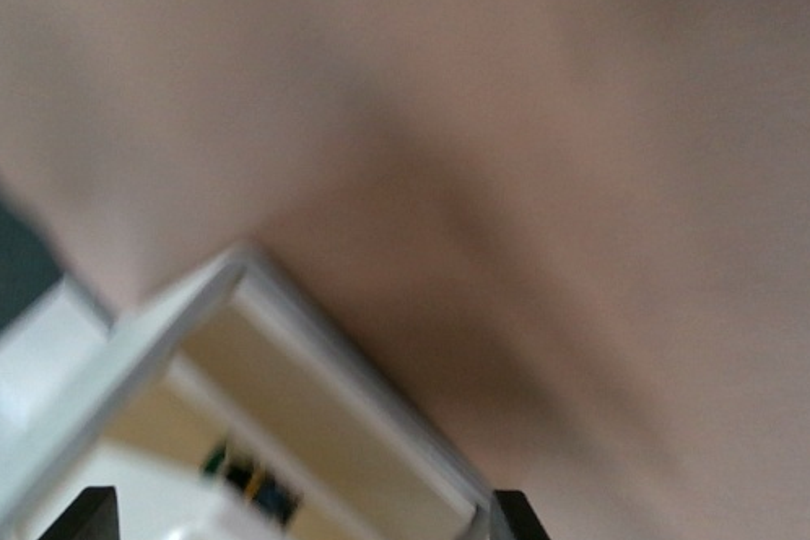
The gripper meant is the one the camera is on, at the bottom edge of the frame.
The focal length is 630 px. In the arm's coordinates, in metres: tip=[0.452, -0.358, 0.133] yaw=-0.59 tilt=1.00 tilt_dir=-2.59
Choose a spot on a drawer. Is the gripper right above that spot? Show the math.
Drawer: at (306, 327)
Spot straight below the gripper: (520, 183)
Error right in the image ~ -0.108 m
Error up in the image ~ -0.191 m
Image right, in the arm's axes = (cos(yaw), sin(yaw)) = (cos(-0.59), sin(-0.59)) = (0.831, -0.556)
Image up, in the arm's axes = (-sin(yaw), cos(yaw)) = (0.556, 0.831)
Move = error right * image right + error up * image up = -0.108 * (0.831, -0.556) + (-0.191) * (0.556, 0.831) = (-0.196, -0.099) m
Target = tip + move = (0.452, -0.358) + (-0.196, -0.099) = (0.256, -0.457) m
Distance to move = sqrt((-0.196)**2 + (-0.099)**2) = 0.220 m
Lined up (within 0.02 m)? 0.220 >= 0.02, so no
